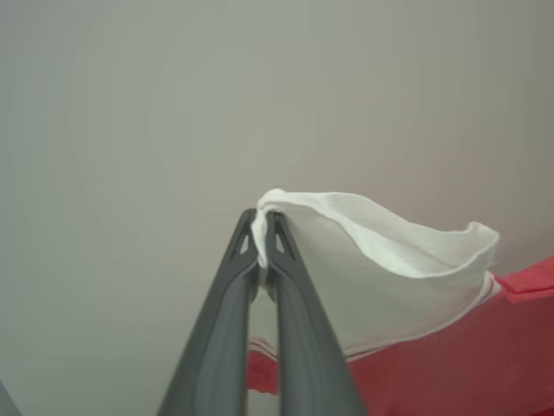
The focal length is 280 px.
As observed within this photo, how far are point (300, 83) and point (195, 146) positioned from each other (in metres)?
0.107

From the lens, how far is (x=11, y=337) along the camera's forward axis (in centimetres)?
24.3

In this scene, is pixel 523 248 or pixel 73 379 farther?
pixel 523 248

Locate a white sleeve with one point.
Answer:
(373,272)

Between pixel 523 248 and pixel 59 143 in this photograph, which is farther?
pixel 523 248

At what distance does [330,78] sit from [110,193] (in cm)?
21.8

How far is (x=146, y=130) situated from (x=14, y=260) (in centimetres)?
16.9

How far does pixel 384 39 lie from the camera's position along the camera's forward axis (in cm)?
25.1

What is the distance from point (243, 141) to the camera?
24.7 cm

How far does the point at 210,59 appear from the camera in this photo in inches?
8.86

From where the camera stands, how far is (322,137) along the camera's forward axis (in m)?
0.262

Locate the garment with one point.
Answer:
(487, 347)

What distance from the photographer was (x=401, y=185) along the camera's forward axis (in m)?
0.292

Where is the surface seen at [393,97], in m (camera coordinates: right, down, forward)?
(0.108, -0.102, 0.267)

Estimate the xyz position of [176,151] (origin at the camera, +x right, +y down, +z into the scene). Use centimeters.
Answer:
(-8.7, -4.9, 23.7)

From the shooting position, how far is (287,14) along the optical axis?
228 mm

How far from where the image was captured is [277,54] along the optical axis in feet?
0.771

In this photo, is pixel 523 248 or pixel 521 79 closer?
pixel 521 79

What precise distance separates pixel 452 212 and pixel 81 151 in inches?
14.45
